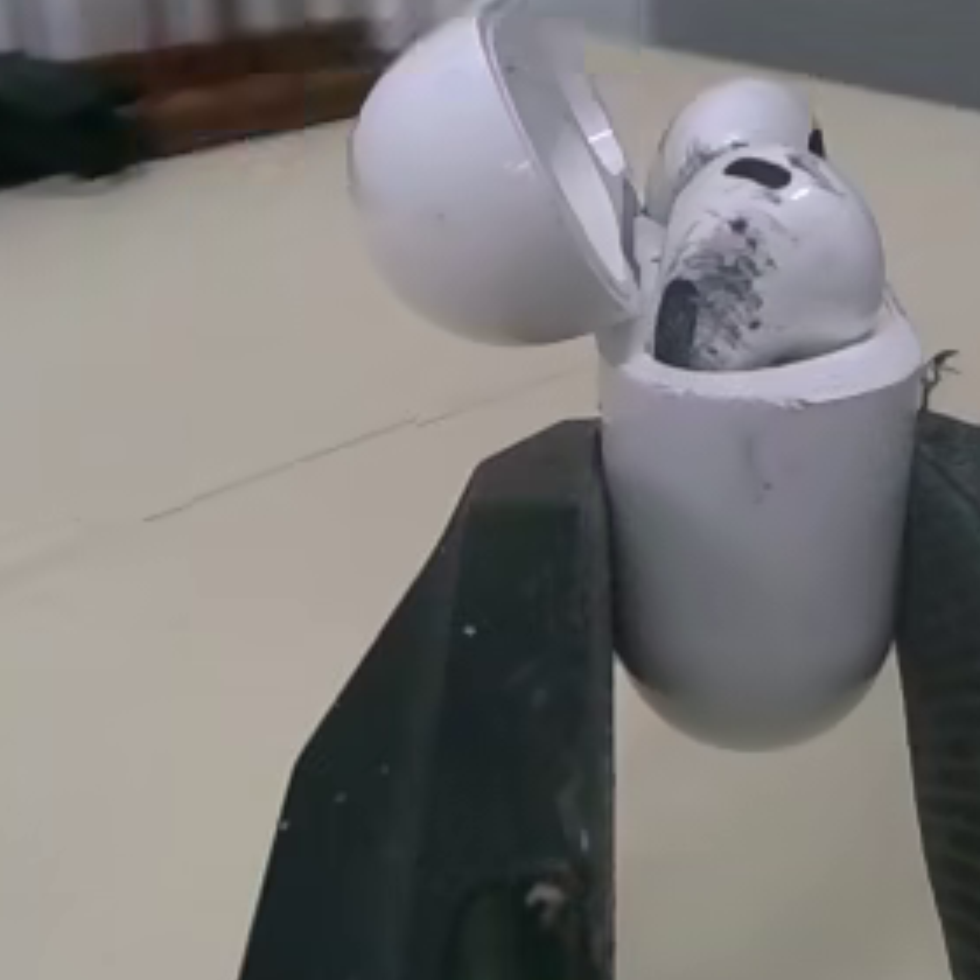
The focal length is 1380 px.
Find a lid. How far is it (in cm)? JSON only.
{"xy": [477, 180], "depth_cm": 7.8}
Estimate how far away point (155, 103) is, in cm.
59.4
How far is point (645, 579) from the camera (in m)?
0.084
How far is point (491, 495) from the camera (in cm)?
8.2
